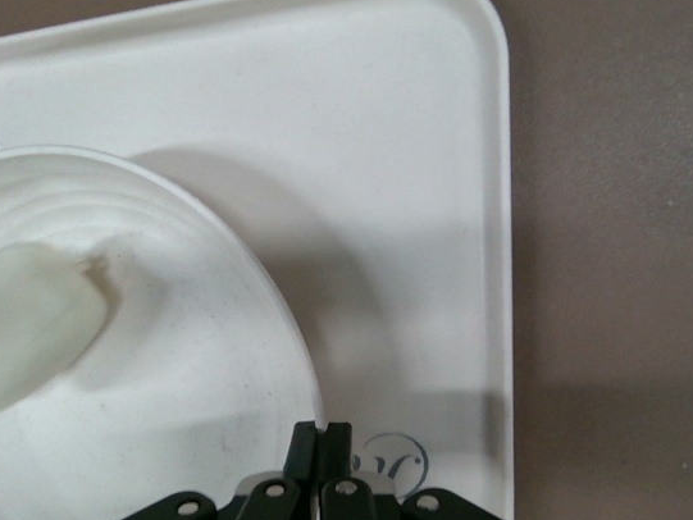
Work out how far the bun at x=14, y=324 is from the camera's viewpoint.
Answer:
roughly 17.2 centimeters
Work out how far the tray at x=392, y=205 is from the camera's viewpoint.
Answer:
roughly 16.9 centimeters
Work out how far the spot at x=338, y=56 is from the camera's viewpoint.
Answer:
roughly 17.0 centimeters
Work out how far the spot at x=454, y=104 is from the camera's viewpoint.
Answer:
roughly 16.0 centimeters
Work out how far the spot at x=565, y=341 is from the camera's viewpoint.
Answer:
roughly 15.9 centimeters
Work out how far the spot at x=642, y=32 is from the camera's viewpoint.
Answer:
roughly 14.5 centimeters
